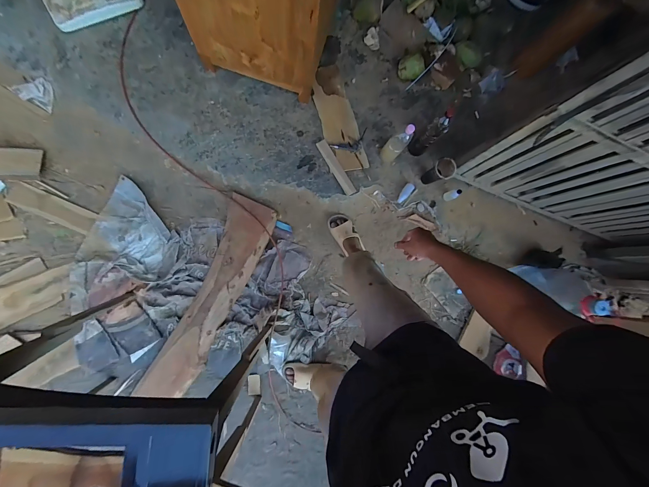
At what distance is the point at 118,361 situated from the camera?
3.876 ft

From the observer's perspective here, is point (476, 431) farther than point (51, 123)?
No

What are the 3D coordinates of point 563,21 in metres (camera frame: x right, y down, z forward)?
(1.008, -0.938, 1.152)

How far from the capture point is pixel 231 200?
1.23m

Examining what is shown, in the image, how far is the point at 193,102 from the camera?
120.0 centimetres

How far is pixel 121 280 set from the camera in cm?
119.7

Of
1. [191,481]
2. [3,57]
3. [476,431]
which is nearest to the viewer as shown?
[476,431]

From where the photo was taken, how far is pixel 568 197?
1.17m

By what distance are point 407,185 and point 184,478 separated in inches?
48.76

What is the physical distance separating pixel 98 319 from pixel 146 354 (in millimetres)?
249

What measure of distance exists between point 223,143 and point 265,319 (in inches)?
31.77

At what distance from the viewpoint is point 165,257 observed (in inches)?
48.99

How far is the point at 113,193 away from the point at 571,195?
1975mm

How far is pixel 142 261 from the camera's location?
1.22m

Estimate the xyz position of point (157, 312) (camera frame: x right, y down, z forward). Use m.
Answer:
(-0.747, 0.308, 1.221)

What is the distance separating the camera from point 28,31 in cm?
111.4

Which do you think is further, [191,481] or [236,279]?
[236,279]

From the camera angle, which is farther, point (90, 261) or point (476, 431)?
point (90, 261)

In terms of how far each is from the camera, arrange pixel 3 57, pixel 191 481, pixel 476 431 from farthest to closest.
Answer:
pixel 3 57, pixel 191 481, pixel 476 431

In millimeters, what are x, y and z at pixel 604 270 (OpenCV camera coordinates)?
(1387, 134, 1353)

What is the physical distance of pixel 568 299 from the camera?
105.0cm

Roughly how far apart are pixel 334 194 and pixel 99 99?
108.1cm

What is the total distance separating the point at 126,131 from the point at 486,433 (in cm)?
151.5
